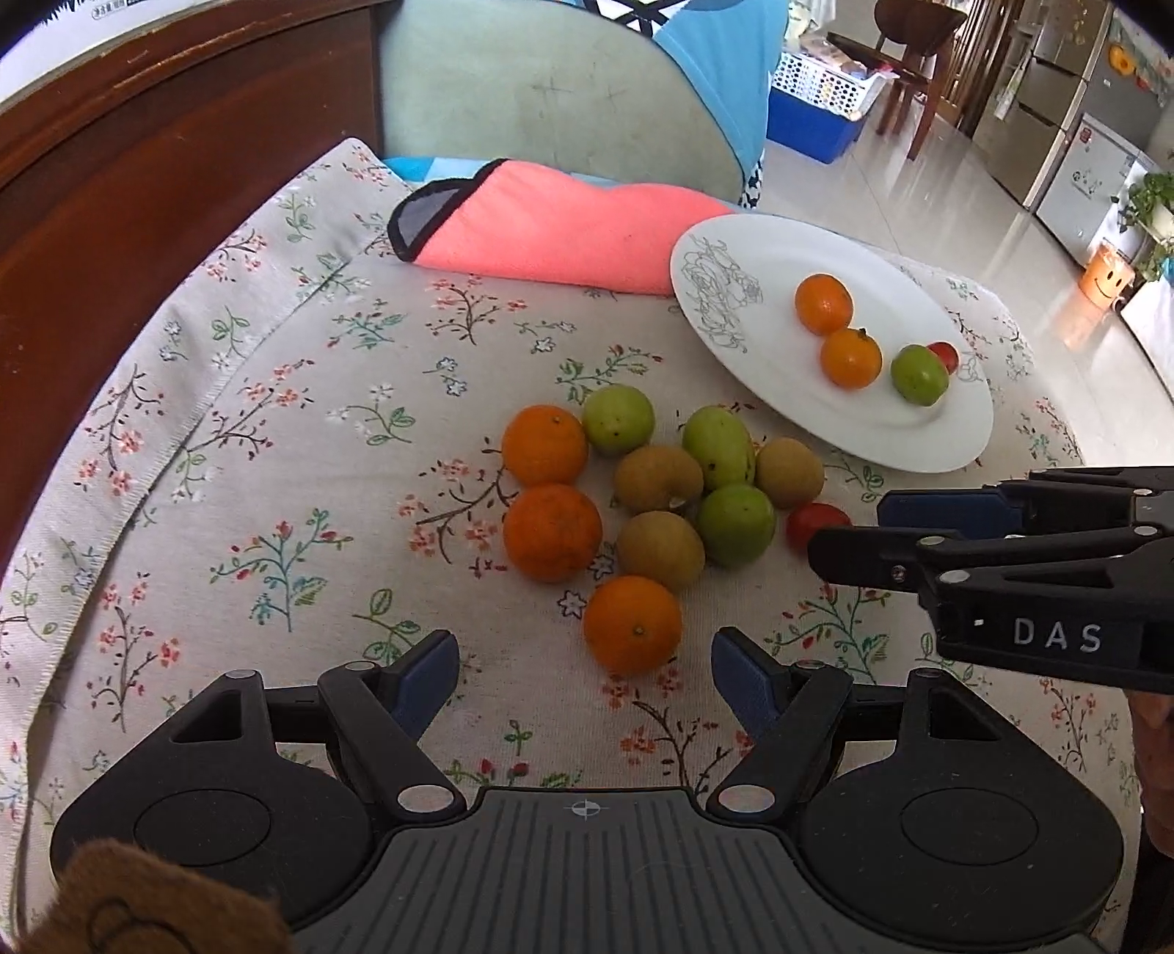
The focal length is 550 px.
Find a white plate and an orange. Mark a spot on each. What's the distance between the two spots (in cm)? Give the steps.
White plate: pixel (739, 269), depth ≈ 28.7 cm
Orange: pixel (633, 624), depth ≈ 15.6 cm
Difference across the image ≈ 18.6 cm
Depth difference = 28.7 − 15.6 = 13.1 cm
Distance = √(difference across the image² + depth difference²) = √(18.6² + 13.1²) = 22.8 cm
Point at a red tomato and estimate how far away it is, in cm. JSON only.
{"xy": [813, 511], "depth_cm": 19.3}
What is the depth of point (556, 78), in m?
0.33
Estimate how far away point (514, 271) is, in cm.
26.7
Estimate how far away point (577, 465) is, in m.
0.19
